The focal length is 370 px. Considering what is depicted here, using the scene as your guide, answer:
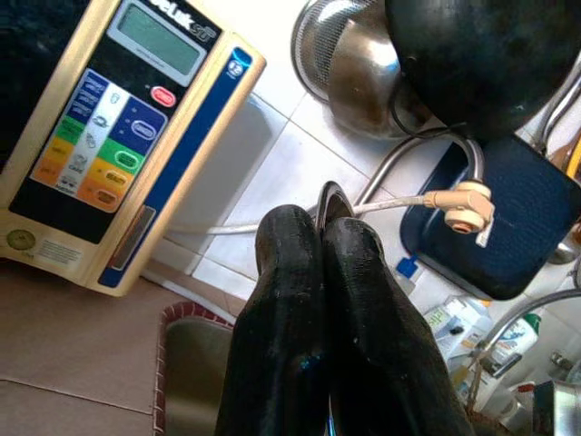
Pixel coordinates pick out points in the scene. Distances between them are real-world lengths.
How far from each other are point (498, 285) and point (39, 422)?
2.209 feet

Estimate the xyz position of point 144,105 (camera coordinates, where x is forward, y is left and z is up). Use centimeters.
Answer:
(29.6, 12.0, 9.1)

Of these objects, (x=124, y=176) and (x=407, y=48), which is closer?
(x=124, y=176)

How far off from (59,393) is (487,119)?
48.3cm

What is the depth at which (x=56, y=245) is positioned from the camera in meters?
0.306

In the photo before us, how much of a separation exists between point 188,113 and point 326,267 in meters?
0.272

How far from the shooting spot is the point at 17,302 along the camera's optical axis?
29.7 cm

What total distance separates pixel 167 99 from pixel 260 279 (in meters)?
0.272

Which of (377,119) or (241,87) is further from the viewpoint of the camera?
(377,119)

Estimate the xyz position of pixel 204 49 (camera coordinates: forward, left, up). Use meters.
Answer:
(0.301, 0.072, 0.139)

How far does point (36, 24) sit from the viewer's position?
255 mm

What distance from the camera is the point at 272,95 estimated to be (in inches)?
19.92

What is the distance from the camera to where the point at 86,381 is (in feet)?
0.891

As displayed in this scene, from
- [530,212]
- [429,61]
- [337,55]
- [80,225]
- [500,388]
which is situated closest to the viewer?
[80,225]

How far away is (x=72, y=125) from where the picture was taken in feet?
0.922

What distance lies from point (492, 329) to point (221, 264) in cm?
59.3

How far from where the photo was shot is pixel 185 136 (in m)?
0.317

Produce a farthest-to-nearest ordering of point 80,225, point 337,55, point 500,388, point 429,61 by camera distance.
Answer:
point 500,388 → point 337,55 → point 429,61 → point 80,225

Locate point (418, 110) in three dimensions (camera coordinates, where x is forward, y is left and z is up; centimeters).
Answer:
(45.8, -15.9, 13.5)

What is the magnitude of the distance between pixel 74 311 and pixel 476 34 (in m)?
0.467

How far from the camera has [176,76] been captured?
29.9 cm

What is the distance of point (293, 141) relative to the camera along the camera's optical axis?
0.534m

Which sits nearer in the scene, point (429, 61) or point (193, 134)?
point (193, 134)
